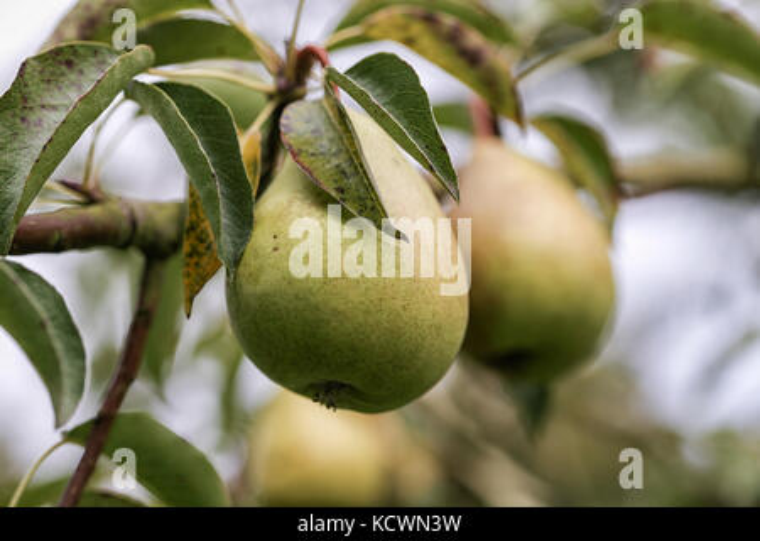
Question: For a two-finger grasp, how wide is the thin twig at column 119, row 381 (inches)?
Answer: 0.2in

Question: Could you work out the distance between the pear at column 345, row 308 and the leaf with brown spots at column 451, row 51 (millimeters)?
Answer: 113mm

